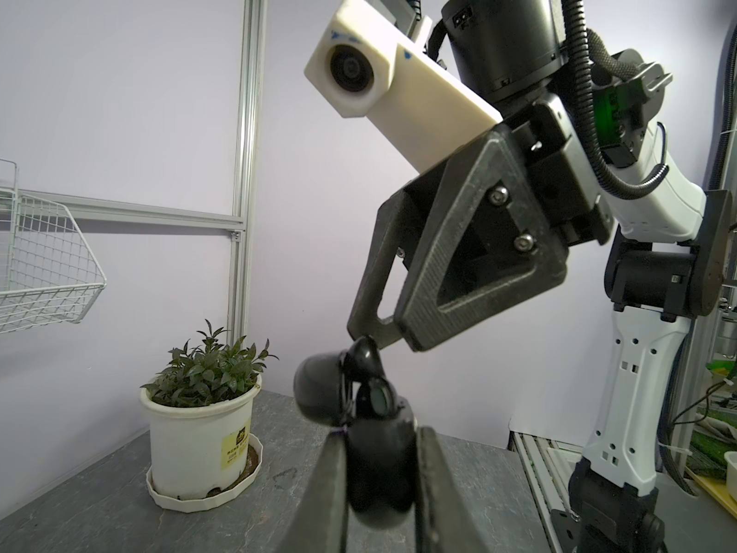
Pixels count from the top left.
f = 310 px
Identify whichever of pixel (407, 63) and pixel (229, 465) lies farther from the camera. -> Pixel (229, 465).
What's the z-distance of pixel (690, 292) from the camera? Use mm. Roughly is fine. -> 301 millimeters.
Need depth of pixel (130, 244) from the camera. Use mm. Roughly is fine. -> 557 millimeters.
